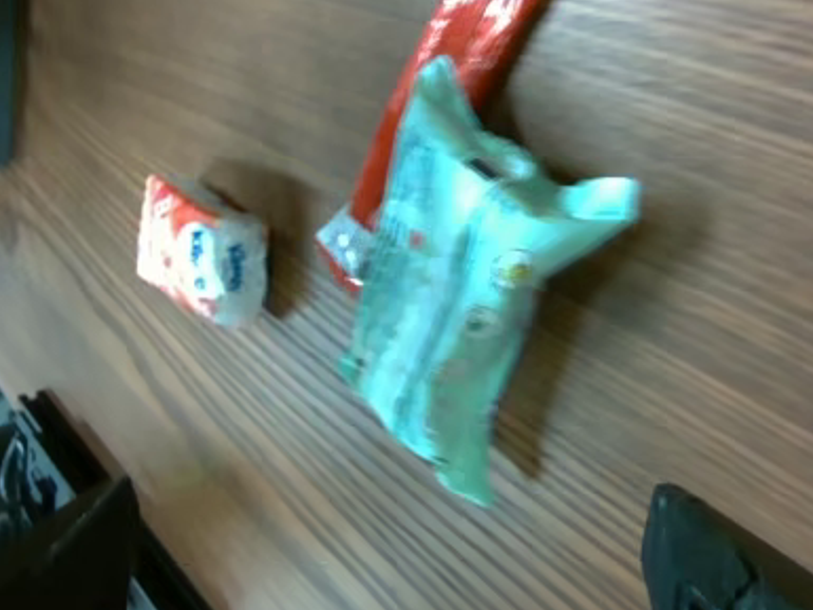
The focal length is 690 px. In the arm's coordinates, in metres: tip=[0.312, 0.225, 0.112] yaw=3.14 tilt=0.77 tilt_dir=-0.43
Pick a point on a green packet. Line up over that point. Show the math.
Green packet: at (484, 226)
Spot straight below the gripper: (692, 345)
Error right in the picture ≈ -0.041 m
Error up in the picture ≈ 0.033 m
Picture right, in the arm's axes = (cos(yaw), sin(yaw)) = (cos(3.14), sin(3.14)) = (-1.000, 0.002)
Picture up, in the arm's axes = (-sin(yaw), cos(yaw)) = (-0.002, -1.000)
Move = error right × picture right + error up × picture up = -0.041 × (-1.000, 0.002) + 0.033 × (-0.002, -1.000) = (0.041, -0.033) m
Target = tip + move = (0.312, 0.225) + (0.041, -0.033) = (0.353, 0.192) m
Distance to move = √(0.041² + (-0.033)²) = 0.053 m
Already lined up (within 0.02 m)? 0.053 ≥ 0.02, so no
